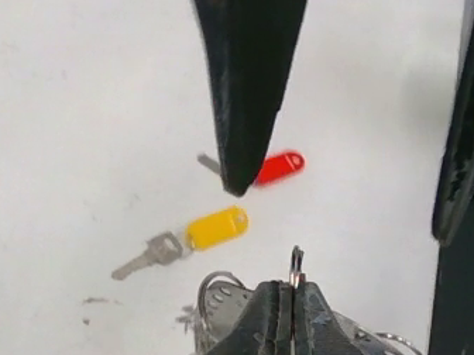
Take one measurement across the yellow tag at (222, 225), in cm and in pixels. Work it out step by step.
Physical size ≈ 4.4 cm
Opposite edges: (188, 239), (246, 217)
Size in pixels = √((246 − 188)² + (239 − 217)²) = 62 px
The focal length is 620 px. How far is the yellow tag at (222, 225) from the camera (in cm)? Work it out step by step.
Distance = focal length × physical size ÷ size in pixels = 620 × 4.4 ÷ 62 = 44.0 cm
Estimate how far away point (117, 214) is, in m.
0.445
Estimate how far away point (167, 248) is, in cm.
42.8
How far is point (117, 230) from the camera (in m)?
0.437
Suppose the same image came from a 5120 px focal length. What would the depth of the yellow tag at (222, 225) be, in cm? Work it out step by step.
Distance = focal length × physical size ÷ size in pixels = 5120 × 4.4 ÷ 62 = 363.4 cm
